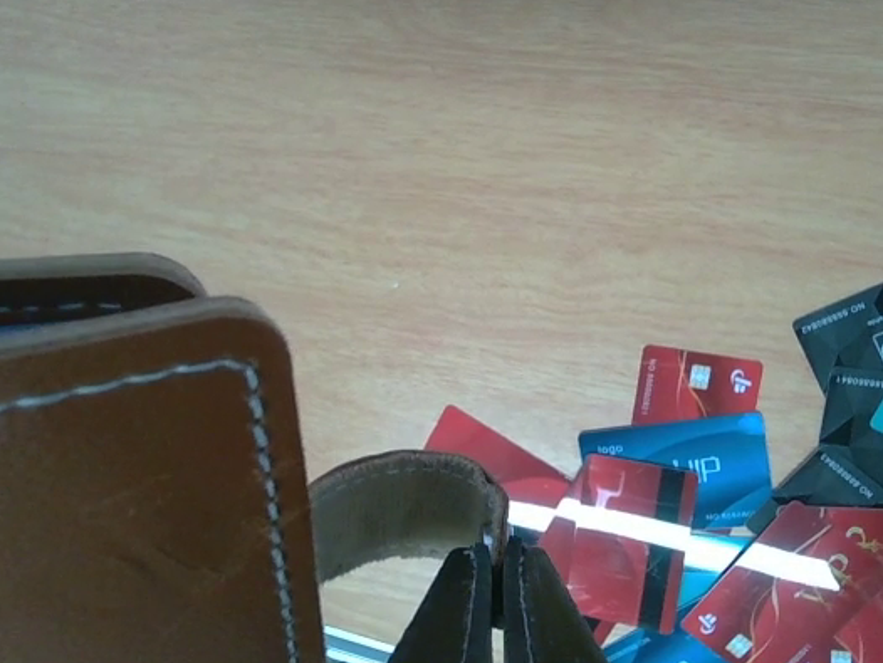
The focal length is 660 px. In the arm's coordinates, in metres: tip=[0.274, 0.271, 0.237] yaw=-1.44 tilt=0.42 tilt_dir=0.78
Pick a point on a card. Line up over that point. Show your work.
Card: at (685, 385)
Going straight down, the gripper lands at: (624, 364)
Offset right in the image ≈ 0.028 m
Offset up in the image ≈ -0.009 m
Image right, in the arm's axes = (cos(yaw), sin(yaw)) = (cos(-1.44), sin(-1.44)) = (0.130, -0.991)
Image up, in the arm's axes = (-sin(yaw), cos(yaw)) = (0.991, 0.130)
Move = offset right * image right + offset up * image up = 0.028 * (0.130, -0.991) + (-0.009) * (0.991, 0.130) = (-0.005, -0.029) m
New position = tip + move = (0.274, 0.271) + (-0.005, -0.029) = (0.269, 0.242) m
Length of the move = sqrt((-0.005)^2 + (-0.029)^2) = 0.029 m
Lined up before the move (within 0.02 m)? 0.029 >= 0.02, so no
